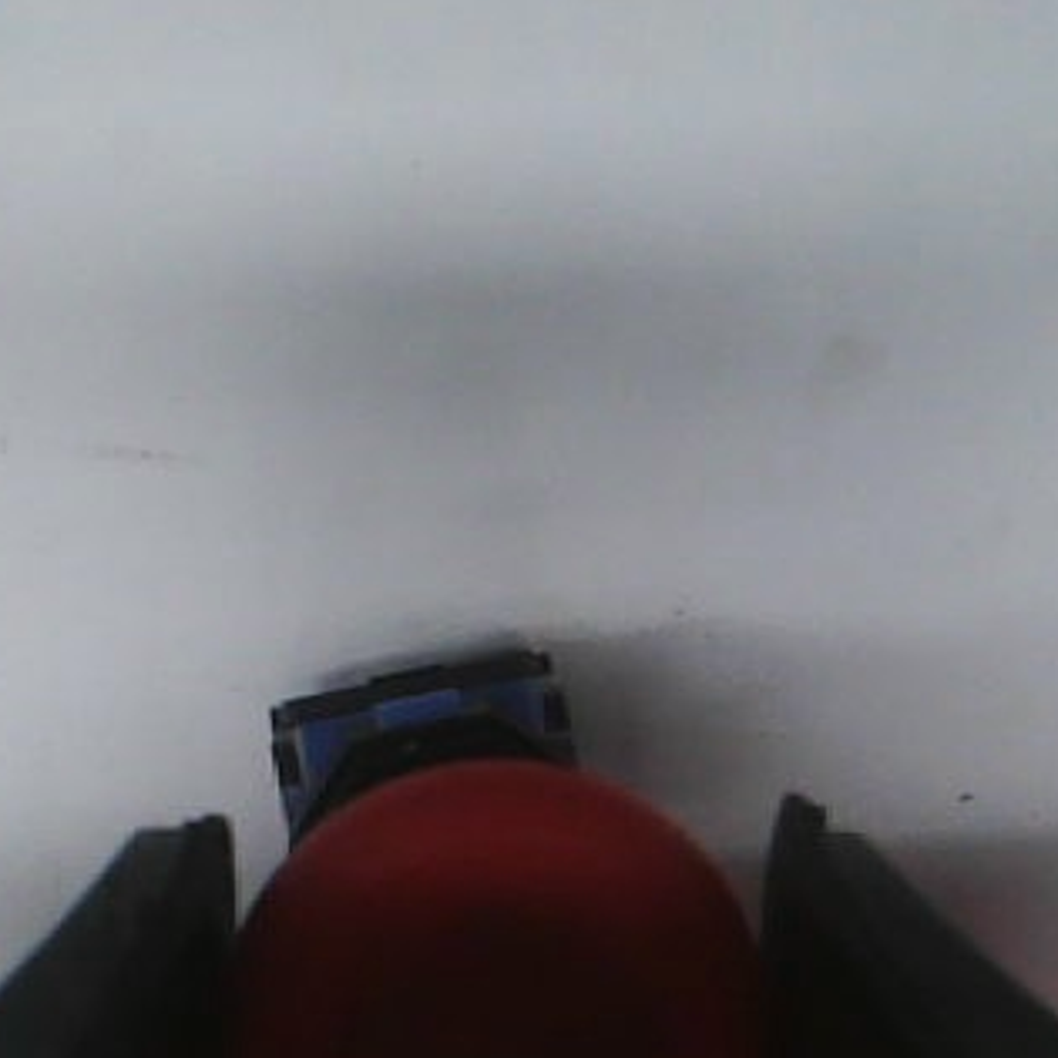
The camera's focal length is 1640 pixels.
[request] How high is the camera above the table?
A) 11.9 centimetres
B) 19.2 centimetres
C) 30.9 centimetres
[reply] B) 19.2 centimetres
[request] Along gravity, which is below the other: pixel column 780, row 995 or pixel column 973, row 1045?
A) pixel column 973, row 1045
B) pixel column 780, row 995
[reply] B) pixel column 780, row 995
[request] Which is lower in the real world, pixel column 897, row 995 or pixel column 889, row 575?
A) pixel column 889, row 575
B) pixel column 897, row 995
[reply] A) pixel column 889, row 575
